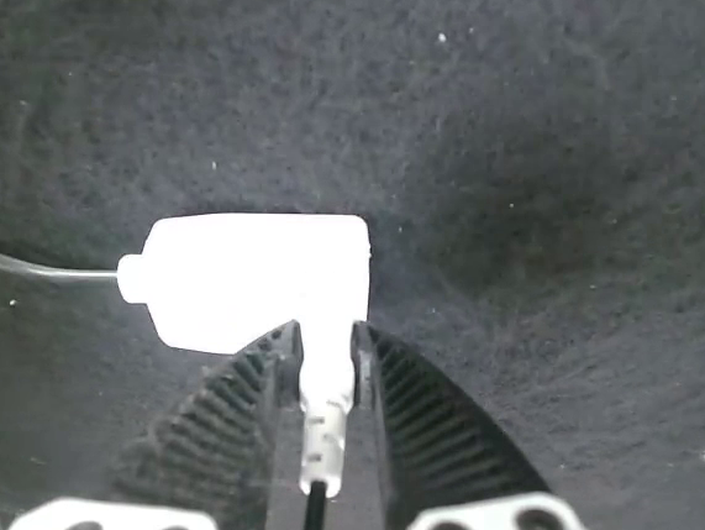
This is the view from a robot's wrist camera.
Q1. How far would I have to move to get from the surface at (153, 89) to the small white plug located at (326, 389) in a straight line?
A1. Straight-line distance, the surface at (153, 89) to the small white plug located at (326, 389): 2.8 inches.

Q2. Is the white outlet block located at (259, 279) further back in the scene than the surface at (63, 67)? Reply YES or NO.
A2. YES

Q3. Let me know the depth of the small white plug located at (326, 389).
A3. Along the camera's viewing axis, the small white plug located at (326, 389) is 4.7 inches out.

Q4. For the surface at (167, 395) and the surface at (72, 290), whose distance to the camera is larger?
A4. Between the surface at (167, 395) and the surface at (72, 290), the more distant from the lens is the surface at (167, 395).

Q5. I'd like to know the distance between the surface at (63, 67) and the surface at (441, 51).
A5. distance from the surface at (63, 67) to the surface at (441, 51) is roughly 2.8 inches

Q6. How far is the surface at (153, 89) from where the picture was taken?
A6. The image puts the surface at (153, 89) at a depth of 4.4 inches.

